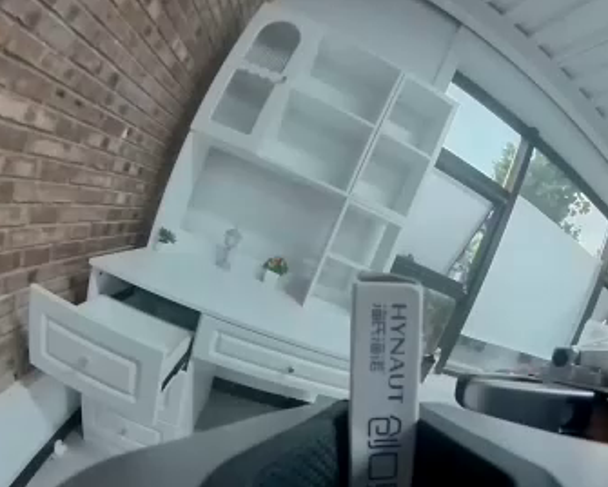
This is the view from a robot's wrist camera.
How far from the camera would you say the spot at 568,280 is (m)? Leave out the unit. 1.88
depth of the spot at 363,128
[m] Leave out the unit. 1.15
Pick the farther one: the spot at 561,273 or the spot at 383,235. spot at 561,273
